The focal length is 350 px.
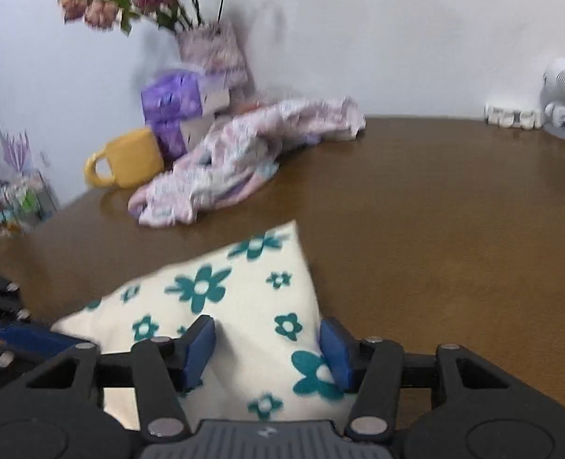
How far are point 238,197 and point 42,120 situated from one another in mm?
1435

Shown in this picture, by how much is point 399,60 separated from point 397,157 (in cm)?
26.5

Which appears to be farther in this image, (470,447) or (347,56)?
(347,56)

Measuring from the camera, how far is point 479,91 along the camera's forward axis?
0.518 m

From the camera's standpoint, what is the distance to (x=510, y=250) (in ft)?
0.768

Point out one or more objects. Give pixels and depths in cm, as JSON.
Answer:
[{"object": "yellow mug", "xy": [130, 159], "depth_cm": 53.4}, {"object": "garment", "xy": [223, 294], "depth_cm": 15.5}, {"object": "table", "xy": [456, 229], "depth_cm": 27.3}]

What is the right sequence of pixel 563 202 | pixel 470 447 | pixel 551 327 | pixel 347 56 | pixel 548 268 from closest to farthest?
1. pixel 470 447
2. pixel 551 327
3. pixel 548 268
4. pixel 563 202
5. pixel 347 56

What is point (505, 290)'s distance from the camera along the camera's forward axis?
0.201 m

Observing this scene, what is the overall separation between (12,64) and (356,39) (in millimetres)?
1629

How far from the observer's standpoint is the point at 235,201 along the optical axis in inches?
15.80

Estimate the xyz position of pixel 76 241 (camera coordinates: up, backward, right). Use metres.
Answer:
(-0.015, -0.410, -0.278)

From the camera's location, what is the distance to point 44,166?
4.758ft

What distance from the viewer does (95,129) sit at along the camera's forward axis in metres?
1.100

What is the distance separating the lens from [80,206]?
1.749 ft

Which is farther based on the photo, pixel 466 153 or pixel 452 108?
pixel 452 108

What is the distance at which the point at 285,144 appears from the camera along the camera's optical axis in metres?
0.485

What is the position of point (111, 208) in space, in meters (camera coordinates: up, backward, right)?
(0.033, -0.484, -0.261)

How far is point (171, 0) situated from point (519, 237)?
657 mm
